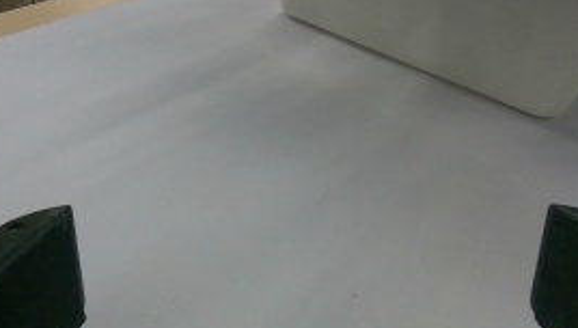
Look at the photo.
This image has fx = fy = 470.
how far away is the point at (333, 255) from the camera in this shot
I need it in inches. 9.6 in
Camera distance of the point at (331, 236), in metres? 0.254 m
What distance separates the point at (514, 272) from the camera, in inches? 9.8 in
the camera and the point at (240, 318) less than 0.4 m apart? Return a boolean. true
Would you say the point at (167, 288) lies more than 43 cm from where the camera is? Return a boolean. false
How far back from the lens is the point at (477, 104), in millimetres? 377 mm
